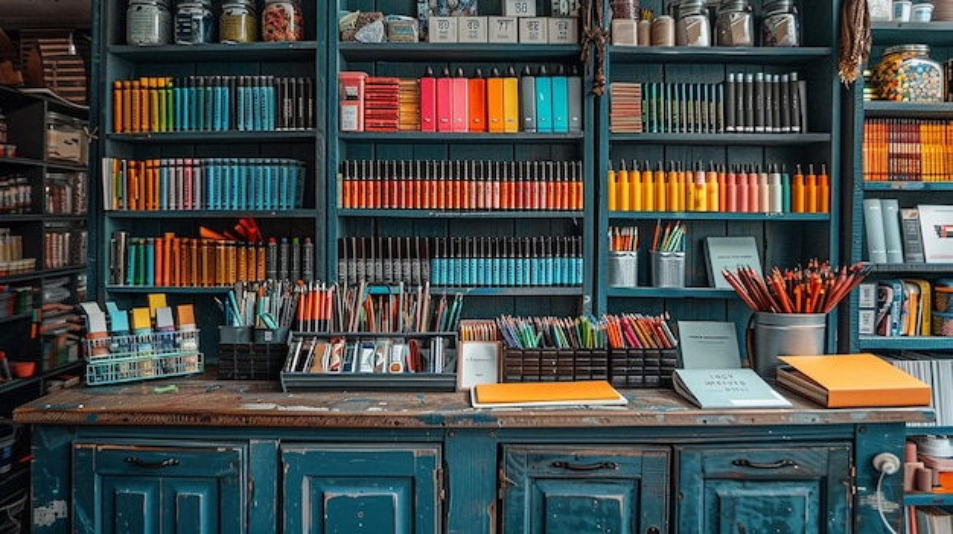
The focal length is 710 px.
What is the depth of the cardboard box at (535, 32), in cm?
269.1
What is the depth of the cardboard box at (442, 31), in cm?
270.1
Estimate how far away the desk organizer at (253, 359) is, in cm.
232.4
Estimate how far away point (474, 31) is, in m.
2.695
